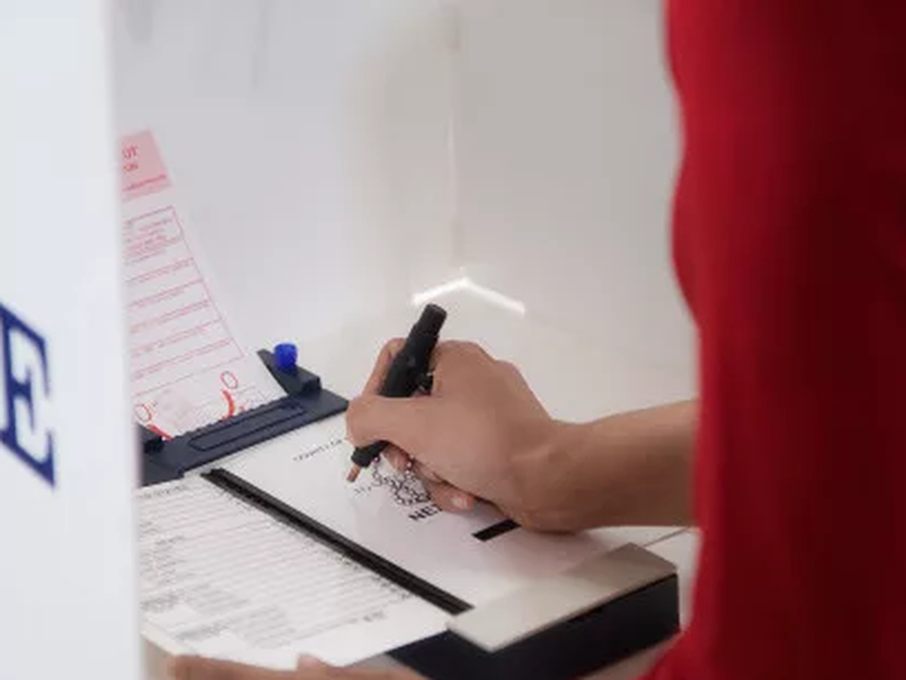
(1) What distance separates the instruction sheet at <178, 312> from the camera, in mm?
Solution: The instruction sheet at <178, 312> sits about 1814 millimetres away.
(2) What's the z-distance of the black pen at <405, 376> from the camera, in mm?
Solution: It's roughly 1736 millimetres from the lens.
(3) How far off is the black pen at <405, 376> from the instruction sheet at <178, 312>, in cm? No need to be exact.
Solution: I get 16 centimetres.
